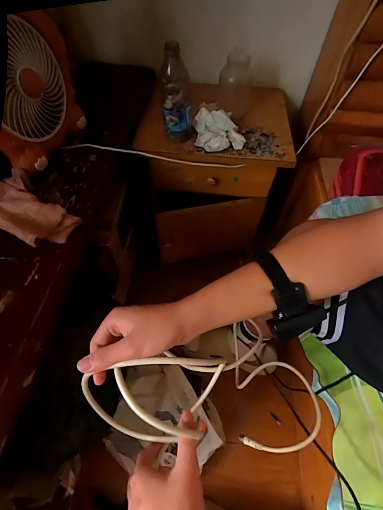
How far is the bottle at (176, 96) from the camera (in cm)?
55.7
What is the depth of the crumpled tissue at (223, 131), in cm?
61.8
